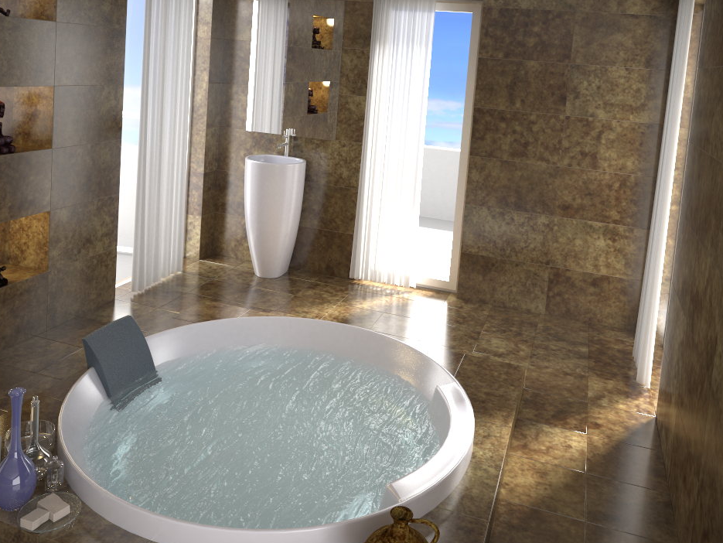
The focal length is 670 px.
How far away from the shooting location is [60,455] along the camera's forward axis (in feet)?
8.86

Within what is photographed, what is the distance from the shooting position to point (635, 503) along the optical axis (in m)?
2.97

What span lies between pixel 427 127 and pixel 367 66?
50.6 ft

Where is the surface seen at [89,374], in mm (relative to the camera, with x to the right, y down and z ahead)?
(-1227, 447, 3212)

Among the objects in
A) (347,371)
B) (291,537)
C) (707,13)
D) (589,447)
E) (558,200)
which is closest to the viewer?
(291,537)

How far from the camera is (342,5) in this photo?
476 cm

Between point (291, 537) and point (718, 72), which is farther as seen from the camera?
point (718, 72)

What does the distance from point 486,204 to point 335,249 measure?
1245mm

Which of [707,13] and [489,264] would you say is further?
[489,264]

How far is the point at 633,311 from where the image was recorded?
185 inches

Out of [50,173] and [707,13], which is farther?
[50,173]

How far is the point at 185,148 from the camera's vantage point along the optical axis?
16.2 ft

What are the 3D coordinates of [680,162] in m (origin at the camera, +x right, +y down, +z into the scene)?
(2.02, -0.68, 4.15)

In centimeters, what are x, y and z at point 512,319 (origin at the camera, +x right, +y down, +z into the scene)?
(104, 32, 480)

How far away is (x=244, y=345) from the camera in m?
3.89

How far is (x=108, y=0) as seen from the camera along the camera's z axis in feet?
12.7

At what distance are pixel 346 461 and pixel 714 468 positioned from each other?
1366 mm

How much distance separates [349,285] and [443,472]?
2.63 meters

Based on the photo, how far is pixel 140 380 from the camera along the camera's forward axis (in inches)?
136

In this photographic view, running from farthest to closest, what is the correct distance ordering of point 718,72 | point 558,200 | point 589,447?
point 558,200 → point 589,447 → point 718,72

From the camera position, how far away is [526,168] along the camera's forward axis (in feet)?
15.3

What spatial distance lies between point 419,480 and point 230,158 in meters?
3.47

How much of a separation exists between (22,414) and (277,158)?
2.74m
